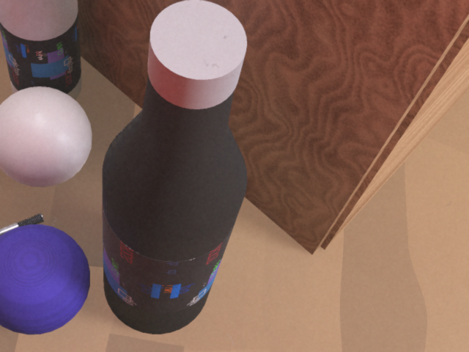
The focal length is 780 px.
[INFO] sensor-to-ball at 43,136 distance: 41.7 cm
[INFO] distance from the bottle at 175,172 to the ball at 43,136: 15.6 cm
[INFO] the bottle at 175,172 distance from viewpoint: 28.5 cm
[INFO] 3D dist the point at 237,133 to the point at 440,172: 15.2 cm
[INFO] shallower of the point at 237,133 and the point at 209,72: the point at 209,72
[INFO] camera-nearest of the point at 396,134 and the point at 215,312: the point at 396,134
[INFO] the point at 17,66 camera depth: 44.5 cm
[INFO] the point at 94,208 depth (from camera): 46.1 cm
